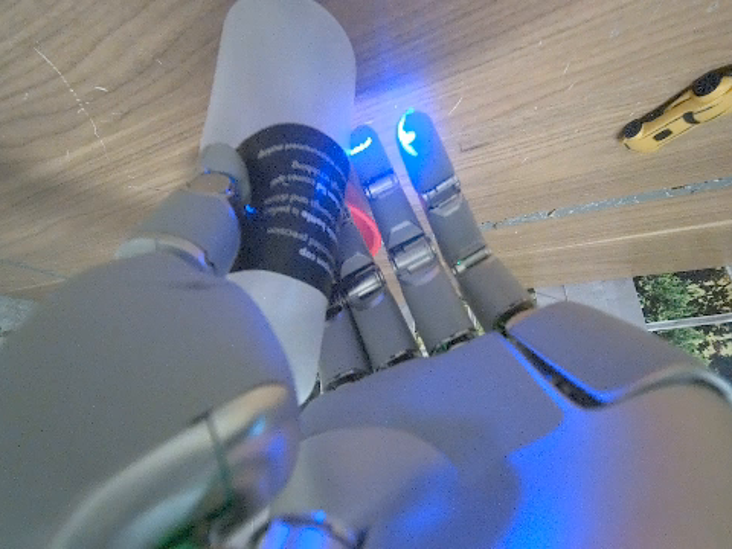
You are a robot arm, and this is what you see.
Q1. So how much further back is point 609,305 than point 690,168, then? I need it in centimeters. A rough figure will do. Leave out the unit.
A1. 25

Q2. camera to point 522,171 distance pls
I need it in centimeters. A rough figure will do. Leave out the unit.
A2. 30

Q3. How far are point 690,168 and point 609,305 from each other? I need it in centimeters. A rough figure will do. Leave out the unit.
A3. 30

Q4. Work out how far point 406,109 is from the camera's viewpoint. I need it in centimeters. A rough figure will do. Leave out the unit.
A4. 24

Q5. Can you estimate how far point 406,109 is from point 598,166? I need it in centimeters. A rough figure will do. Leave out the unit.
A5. 18

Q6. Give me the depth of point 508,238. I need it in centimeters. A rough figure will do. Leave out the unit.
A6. 41

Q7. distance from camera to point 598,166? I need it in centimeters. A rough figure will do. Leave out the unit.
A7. 28

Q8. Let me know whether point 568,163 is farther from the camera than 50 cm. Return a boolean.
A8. false

